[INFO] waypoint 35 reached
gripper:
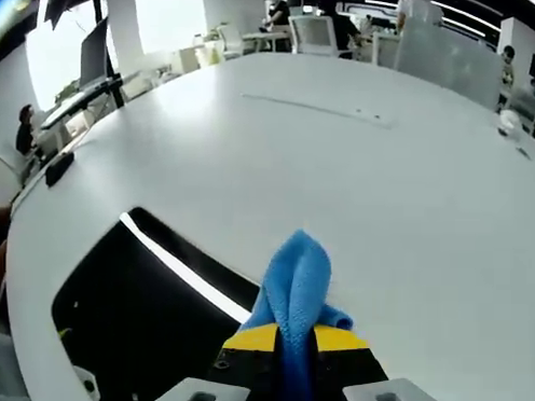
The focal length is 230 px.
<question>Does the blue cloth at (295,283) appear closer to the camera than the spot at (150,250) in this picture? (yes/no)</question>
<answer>Yes</answer>
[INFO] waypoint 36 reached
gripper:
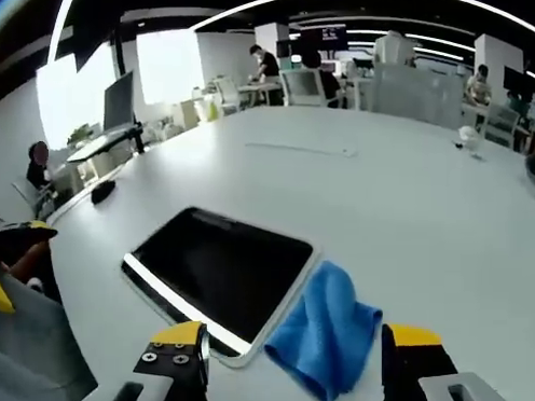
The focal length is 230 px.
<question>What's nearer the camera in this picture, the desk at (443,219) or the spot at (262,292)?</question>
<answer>That's the spot at (262,292).</answer>
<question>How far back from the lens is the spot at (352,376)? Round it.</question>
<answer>Its depth is about 0.12 meters.</answer>
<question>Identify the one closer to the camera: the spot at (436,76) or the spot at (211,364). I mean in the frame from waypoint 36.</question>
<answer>The spot at (211,364), by the look of it.</answer>
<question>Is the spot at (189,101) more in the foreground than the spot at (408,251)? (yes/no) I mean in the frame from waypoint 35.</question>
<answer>No</answer>
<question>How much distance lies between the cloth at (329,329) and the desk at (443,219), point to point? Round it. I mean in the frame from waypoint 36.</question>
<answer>I get 0.26 meters.</answer>
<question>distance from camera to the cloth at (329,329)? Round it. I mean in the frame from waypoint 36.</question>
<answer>Looks like 0.14 meters.</answer>
